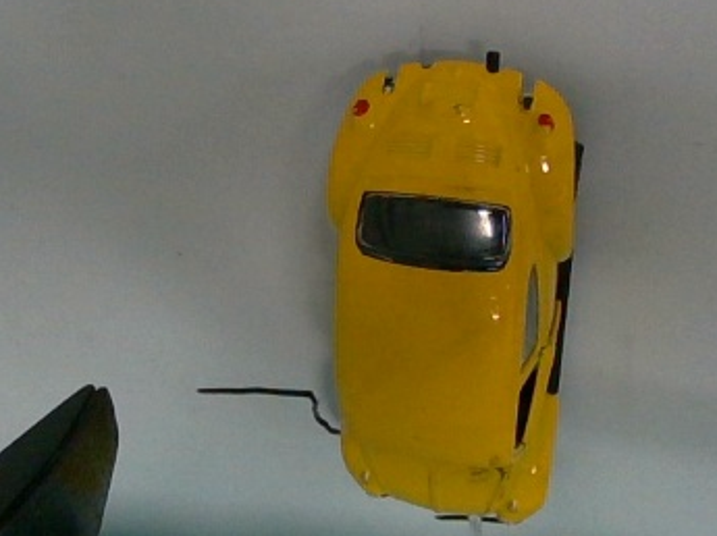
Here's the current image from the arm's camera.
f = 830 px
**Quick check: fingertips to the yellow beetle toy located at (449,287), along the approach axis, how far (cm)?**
Roughly 3.7 centimetres.

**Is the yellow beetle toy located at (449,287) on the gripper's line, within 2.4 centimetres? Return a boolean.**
true

